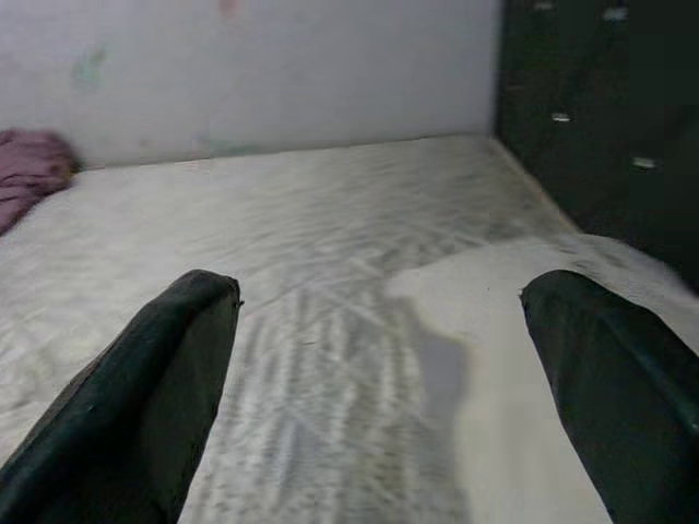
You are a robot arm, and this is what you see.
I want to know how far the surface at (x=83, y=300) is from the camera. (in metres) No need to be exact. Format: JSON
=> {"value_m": 0.78}
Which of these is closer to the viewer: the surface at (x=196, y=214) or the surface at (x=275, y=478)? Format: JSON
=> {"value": "surface at (x=275, y=478)"}
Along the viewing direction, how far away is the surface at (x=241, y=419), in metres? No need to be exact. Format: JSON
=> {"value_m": 0.54}
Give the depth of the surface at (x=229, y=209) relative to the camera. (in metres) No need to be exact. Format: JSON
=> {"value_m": 1.03}
